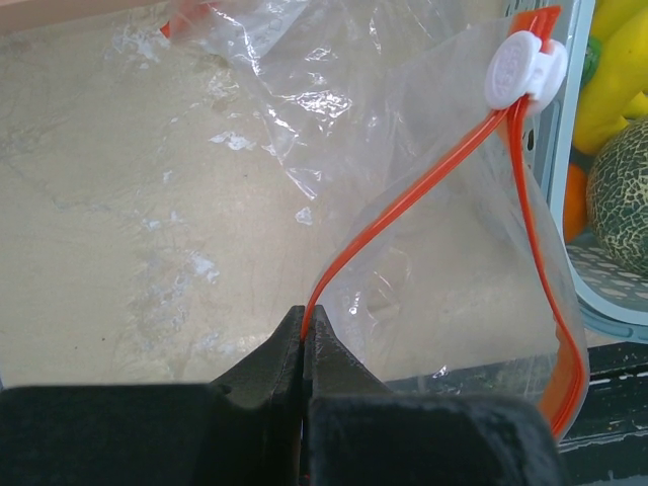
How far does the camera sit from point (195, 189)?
369 millimetres

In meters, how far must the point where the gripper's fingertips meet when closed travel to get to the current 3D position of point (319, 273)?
0.23

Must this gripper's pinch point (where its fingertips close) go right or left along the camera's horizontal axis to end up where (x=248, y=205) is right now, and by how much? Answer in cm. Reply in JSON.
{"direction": "left", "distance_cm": 6.8}

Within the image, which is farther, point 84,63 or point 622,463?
point 622,463

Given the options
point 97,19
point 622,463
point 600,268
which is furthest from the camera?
point 622,463

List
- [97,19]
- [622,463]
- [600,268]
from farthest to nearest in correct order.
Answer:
1. [622,463]
2. [97,19]
3. [600,268]

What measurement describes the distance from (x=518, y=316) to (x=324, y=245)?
205mm

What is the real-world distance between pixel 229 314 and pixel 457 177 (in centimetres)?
25.4

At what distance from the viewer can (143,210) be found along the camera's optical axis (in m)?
0.37

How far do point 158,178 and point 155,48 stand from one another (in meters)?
0.12

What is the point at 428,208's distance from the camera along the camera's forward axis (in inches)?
14.58

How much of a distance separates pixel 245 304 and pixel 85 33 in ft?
0.93

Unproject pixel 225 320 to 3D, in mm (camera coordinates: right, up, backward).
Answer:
(-103, -73, -390)

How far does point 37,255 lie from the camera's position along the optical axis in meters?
0.38

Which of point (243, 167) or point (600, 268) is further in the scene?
point (243, 167)

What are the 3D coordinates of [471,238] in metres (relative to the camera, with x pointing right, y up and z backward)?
(0.136, 0.008, -0.376)

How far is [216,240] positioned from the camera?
377 millimetres

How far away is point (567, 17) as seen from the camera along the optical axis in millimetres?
191

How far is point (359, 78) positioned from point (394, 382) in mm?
296

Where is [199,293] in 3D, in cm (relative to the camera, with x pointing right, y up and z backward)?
(-12.6, -4.6, -38.5)

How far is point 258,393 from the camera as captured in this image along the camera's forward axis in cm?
7.0

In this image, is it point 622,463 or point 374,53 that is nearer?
point 374,53

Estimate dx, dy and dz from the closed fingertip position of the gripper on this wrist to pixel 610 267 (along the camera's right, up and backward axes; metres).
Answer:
(0.197, 0.011, -0.114)

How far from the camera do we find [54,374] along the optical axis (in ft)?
1.31

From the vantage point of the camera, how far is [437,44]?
1.137ft

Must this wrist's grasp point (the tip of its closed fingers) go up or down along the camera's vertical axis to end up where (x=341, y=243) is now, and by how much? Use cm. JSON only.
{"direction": "up", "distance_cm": 2.8}

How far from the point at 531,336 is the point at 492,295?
60 millimetres
